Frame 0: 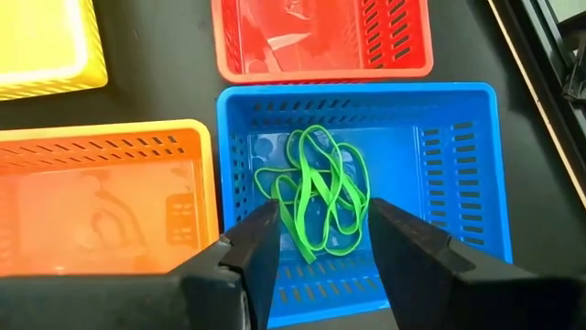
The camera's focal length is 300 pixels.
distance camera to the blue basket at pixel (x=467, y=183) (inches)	7.3
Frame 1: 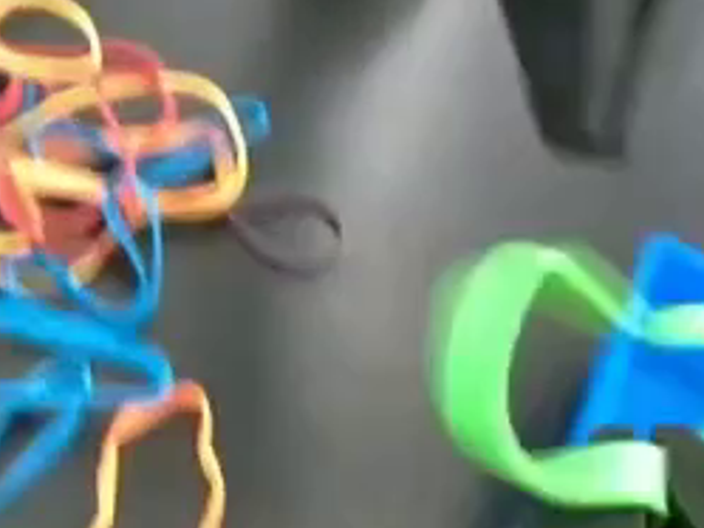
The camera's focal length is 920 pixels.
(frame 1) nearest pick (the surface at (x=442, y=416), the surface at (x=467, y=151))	surface at (x=442, y=416)
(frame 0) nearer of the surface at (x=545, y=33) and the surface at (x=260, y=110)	surface at (x=260, y=110)
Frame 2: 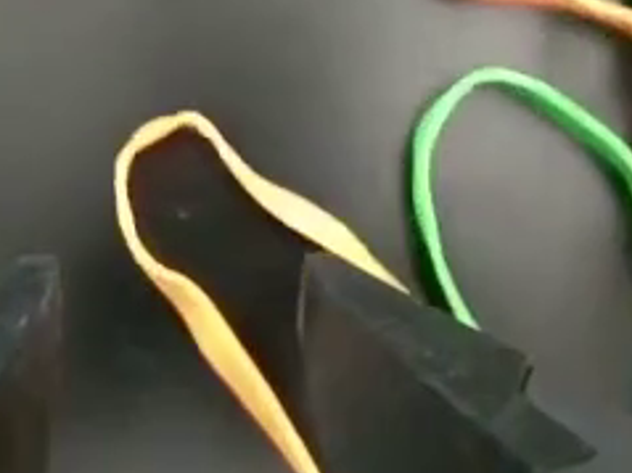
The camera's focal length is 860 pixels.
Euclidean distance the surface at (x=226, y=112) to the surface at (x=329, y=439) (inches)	1.7
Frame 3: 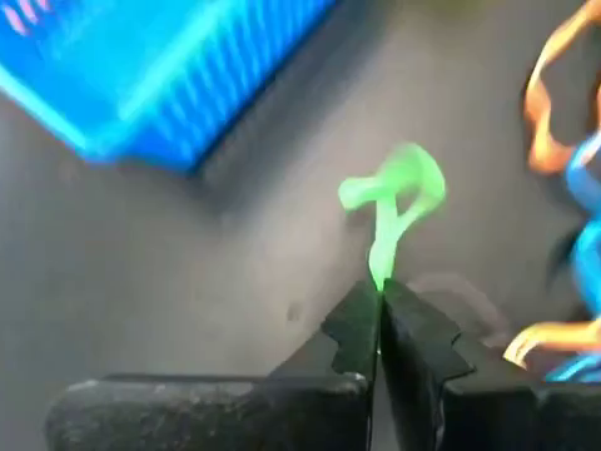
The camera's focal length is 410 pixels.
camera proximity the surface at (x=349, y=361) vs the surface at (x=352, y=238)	surface at (x=349, y=361)
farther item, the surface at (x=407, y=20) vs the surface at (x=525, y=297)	surface at (x=407, y=20)
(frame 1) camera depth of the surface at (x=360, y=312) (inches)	12.4
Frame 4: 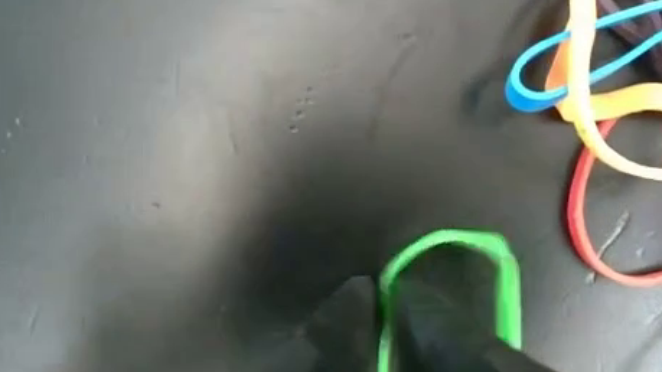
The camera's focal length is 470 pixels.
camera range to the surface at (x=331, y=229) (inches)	4.2
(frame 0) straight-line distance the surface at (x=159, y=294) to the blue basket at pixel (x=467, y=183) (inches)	7.7
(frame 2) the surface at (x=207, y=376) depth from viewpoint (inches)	4.7
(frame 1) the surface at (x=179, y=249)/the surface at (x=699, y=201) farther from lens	surface at (x=699, y=201)
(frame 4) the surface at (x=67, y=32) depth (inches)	3.9
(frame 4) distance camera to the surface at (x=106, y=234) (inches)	4.0
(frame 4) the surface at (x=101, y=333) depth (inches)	4.1
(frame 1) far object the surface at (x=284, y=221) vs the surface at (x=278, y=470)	surface at (x=284, y=221)
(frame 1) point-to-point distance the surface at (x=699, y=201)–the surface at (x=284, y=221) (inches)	7.3
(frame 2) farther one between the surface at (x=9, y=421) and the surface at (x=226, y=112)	surface at (x=226, y=112)
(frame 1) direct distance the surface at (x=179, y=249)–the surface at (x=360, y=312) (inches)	2.4
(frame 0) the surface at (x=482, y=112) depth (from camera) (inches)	6.8
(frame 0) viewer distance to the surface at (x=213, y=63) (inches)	7.7
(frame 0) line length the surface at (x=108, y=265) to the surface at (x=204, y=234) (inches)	2.3
